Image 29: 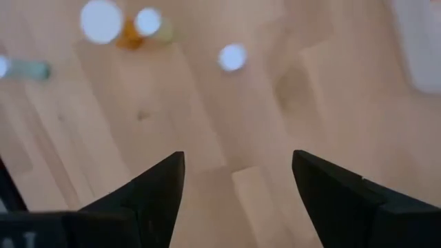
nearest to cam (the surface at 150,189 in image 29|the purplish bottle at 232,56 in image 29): The surface at 150,189 in image 29
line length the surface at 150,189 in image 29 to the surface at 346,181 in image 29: 64 mm
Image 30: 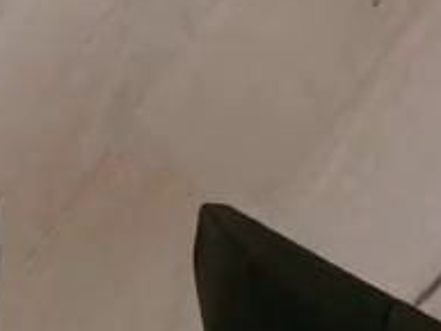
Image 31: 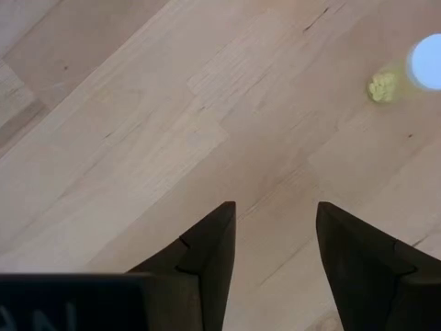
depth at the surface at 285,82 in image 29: 289 mm
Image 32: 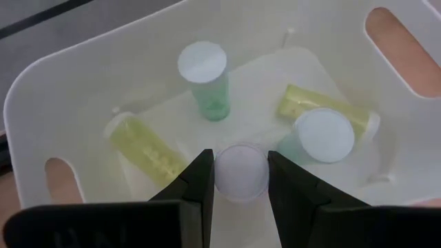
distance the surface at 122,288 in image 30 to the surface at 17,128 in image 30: 55 mm
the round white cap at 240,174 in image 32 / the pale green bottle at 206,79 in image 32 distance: 50 mm
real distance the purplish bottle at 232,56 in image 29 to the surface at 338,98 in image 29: 156 mm
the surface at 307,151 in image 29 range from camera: 300 mm
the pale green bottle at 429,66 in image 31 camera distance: 134 mm
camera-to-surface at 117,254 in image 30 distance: 214 mm
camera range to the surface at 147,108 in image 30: 211 mm
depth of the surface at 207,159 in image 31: 209 mm
